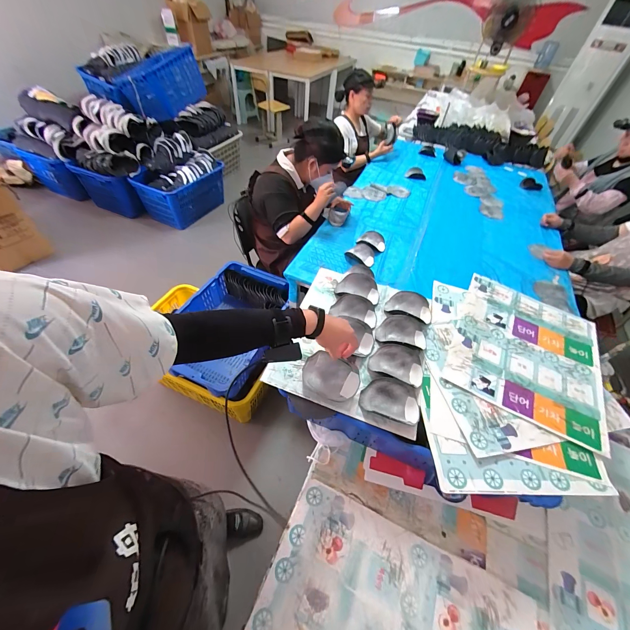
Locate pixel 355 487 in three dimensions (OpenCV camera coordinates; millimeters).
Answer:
(104, 443, 734)

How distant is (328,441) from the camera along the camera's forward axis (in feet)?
2.593

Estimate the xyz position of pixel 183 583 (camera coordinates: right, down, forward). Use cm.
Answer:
(-18.5, 37.8, 40.2)

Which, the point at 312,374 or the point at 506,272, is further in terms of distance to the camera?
the point at 506,272

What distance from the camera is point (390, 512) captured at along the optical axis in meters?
0.700

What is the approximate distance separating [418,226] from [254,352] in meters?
1.104

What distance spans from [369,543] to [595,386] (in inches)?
28.66

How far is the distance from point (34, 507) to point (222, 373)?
1008 mm

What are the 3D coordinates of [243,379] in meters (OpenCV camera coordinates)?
(-0.309, 0.278, 1.240)

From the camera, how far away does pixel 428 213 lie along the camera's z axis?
5.636ft

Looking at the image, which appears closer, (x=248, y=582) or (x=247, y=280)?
(x=248, y=582)

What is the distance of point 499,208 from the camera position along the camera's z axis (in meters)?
1.794

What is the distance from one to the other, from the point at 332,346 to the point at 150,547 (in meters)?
0.420

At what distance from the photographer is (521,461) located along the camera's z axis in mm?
637

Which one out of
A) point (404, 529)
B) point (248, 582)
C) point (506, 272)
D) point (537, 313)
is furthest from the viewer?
point (506, 272)

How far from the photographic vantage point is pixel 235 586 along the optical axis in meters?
1.119

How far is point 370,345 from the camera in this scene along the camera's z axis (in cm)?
80.1

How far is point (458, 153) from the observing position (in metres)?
2.183

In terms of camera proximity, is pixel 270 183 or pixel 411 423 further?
pixel 270 183

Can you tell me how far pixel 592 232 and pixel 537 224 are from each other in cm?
40.3

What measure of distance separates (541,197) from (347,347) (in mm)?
2061

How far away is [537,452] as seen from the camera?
0.651m

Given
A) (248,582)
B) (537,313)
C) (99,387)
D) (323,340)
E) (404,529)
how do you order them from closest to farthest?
1. (99,387)
2. (323,340)
3. (404,529)
4. (537,313)
5. (248,582)
